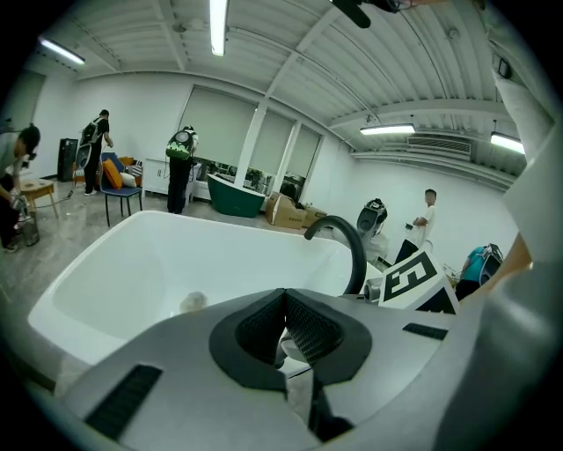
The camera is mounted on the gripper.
**Determine whether the surface at column 206, row 157 or the surface at column 258, row 183 is closer to the camera.**
The closer one is the surface at column 206, row 157.

**Determine whether the surface at column 388, row 203 or the surface at column 265, row 104 is closer to the camera.**
The closer one is the surface at column 265, row 104.

**Determine whether the surface at column 179, row 292 or the surface at column 309, row 111 is closer to the camera.**
The closer one is the surface at column 179, row 292.

**Tell me the distance between the camera and the surface at column 250, row 139. Answer in m. No need to be exact.**
About 2.5 metres from the camera.

